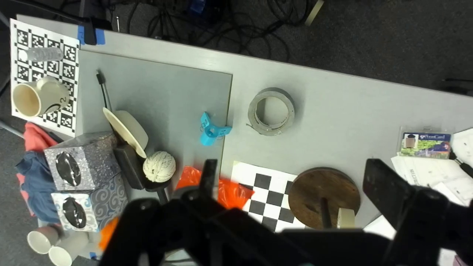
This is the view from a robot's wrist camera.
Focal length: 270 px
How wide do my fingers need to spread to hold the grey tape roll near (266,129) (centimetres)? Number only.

10.3

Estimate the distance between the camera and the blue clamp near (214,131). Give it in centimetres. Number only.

63.2

